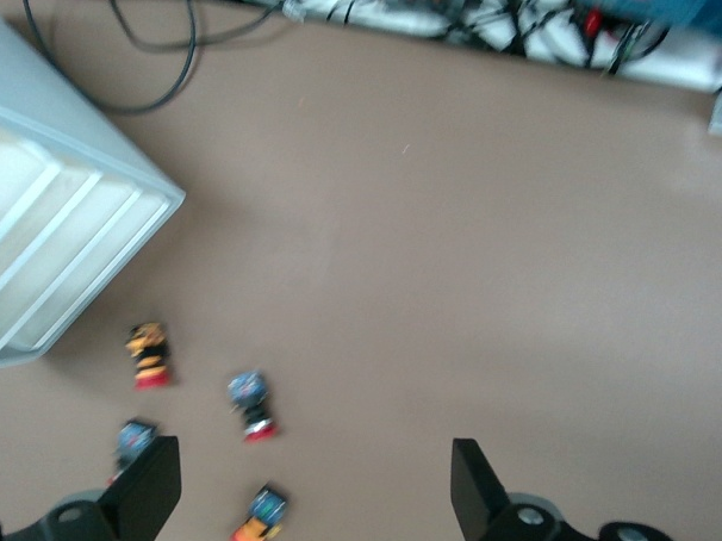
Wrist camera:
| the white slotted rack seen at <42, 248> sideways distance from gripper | left by 28.2 cm |
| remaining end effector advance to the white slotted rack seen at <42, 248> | 28.5 cm |
